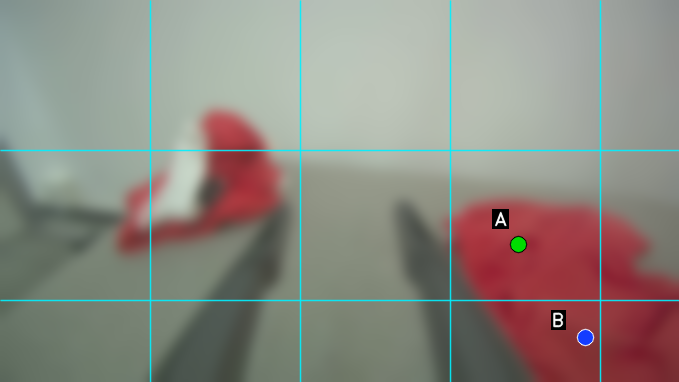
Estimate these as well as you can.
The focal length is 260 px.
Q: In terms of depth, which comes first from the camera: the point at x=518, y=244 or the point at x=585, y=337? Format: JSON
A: {"estimate": "point at x=585, y=337"}
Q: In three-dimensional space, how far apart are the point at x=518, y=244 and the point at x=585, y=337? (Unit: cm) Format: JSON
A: {"estimate_cm": 11.6}
